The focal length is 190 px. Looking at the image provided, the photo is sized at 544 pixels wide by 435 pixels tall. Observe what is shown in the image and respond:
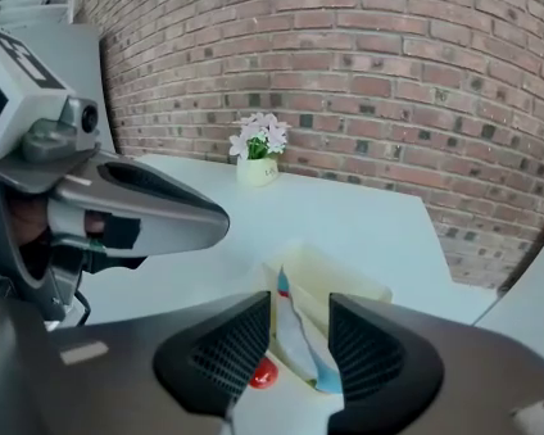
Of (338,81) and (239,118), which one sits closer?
(338,81)

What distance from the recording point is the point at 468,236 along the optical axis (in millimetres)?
470

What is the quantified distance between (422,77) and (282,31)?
401 mm

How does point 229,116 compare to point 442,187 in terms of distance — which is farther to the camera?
point 229,116

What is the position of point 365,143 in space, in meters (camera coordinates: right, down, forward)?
(0.262, -0.212, 0.486)

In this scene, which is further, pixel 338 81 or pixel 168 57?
pixel 168 57

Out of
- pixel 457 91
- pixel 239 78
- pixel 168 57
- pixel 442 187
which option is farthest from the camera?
pixel 168 57

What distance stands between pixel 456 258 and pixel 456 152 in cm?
42.0

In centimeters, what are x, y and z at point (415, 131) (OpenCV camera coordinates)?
(38.1, -23.0, 40.4)

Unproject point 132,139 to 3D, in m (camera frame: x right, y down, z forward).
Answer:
(-0.810, -0.426, 0.957)

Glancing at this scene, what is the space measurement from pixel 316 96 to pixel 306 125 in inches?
3.50

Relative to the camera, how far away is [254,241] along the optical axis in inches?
14.45

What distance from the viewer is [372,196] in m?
0.478

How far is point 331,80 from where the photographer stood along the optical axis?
0.431 metres

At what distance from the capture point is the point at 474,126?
0.313m

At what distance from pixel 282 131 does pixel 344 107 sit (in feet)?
0.615

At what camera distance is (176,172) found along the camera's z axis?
0.682 meters

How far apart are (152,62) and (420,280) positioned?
115.9 centimetres

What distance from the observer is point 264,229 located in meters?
0.395

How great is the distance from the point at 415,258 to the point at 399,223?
0.353 feet

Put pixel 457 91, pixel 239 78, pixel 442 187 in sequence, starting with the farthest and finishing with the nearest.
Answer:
pixel 239 78
pixel 442 187
pixel 457 91

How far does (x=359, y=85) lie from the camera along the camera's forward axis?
0.407 metres

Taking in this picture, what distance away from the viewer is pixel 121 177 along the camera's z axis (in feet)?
0.370
